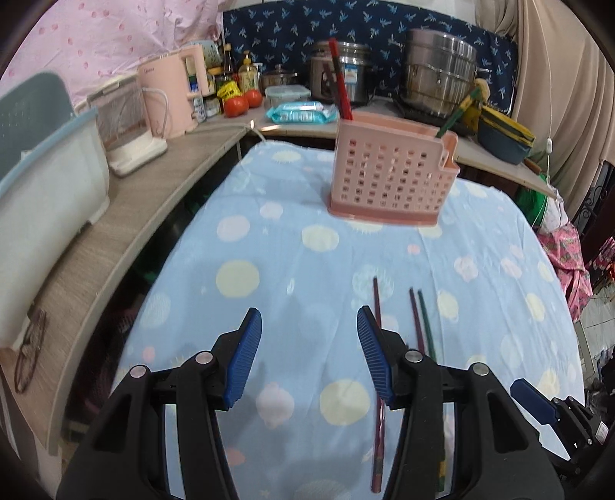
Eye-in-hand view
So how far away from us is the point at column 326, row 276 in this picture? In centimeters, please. 27.4 centimeters
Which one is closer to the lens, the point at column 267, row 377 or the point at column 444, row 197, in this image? The point at column 267, row 377
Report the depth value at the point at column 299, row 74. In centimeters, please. 83.2 centimeters
